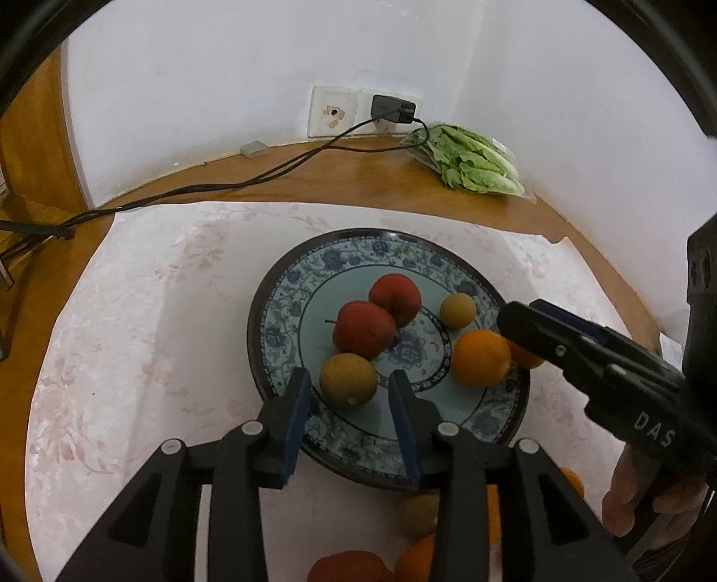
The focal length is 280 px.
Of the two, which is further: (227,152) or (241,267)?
(227,152)

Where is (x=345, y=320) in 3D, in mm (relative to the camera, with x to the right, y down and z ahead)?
(-1, 6, 133)

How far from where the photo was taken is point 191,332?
0.143m

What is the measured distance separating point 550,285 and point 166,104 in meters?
0.478

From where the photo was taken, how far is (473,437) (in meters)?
0.071

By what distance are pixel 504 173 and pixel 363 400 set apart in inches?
16.46

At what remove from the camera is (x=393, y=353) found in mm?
156

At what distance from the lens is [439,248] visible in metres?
0.203

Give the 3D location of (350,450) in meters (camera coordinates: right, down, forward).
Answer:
(0.001, 0.065, 0.113)

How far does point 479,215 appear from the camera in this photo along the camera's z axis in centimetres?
31.6

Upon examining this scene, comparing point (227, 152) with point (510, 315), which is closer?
point (510, 315)

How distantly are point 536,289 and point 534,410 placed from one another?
5.34 inches

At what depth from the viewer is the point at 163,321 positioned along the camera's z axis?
143 millimetres

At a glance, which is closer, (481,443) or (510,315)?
(481,443)

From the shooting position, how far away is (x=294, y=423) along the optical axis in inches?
3.29

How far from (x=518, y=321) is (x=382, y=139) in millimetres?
447

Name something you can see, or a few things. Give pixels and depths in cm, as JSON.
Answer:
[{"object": "blue floral plate", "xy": [287, 309], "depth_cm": 15.6}, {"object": "pink floral cloth", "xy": [135, 336], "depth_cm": 13.1}]

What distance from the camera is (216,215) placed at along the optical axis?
215 millimetres
